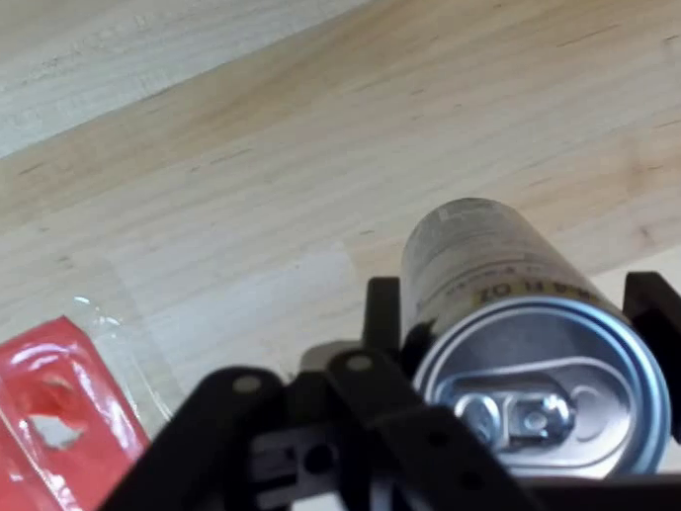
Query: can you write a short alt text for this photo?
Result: a black gripper around a metal drink can over a light wood surface, with a red item in clear plastic at the lower left.
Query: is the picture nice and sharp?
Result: not really, it's a bit soft and blurry, especially on the dark parts close to the camera.
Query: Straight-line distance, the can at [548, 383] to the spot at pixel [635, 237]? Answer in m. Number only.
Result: 0.216
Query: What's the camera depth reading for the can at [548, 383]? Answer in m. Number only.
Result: 0.141
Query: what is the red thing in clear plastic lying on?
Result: it's lying on the light wooden surface.
